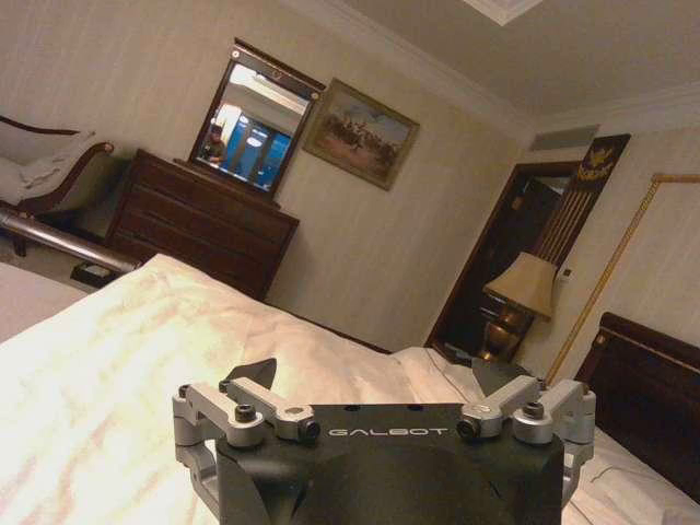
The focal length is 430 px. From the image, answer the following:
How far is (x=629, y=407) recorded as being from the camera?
6.270ft

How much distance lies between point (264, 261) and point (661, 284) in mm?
2310

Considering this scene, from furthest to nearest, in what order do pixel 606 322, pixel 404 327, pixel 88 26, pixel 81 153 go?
1. pixel 404 327
2. pixel 88 26
3. pixel 81 153
4. pixel 606 322

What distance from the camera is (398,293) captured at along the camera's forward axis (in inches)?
148.55

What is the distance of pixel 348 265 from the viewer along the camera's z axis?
11.928ft

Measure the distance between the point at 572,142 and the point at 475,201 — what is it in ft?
2.90

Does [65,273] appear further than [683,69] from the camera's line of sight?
Yes

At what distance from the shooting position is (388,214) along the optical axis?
3.61 m

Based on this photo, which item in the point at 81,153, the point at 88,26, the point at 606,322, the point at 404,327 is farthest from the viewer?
the point at 404,327

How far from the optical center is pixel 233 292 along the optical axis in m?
1.57

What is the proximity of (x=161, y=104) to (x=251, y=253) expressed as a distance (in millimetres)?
1284

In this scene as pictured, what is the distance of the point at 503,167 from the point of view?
370.9 cm

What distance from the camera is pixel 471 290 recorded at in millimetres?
3623

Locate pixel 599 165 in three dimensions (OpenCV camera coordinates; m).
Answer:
(1.563, -0.656, 2.709)

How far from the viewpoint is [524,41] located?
8.536 feet

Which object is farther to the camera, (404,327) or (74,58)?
(404,327)

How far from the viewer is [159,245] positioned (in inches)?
113.40

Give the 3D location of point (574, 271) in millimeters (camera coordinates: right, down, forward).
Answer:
(1330, 14, 2573)

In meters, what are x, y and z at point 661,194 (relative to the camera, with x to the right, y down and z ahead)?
(1.607, -0.393, 2.230)

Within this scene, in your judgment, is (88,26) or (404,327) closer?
(88,26)

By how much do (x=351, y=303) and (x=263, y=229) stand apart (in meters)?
1.11

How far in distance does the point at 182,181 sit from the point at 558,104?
2.74m

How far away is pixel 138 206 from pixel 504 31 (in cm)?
253.9
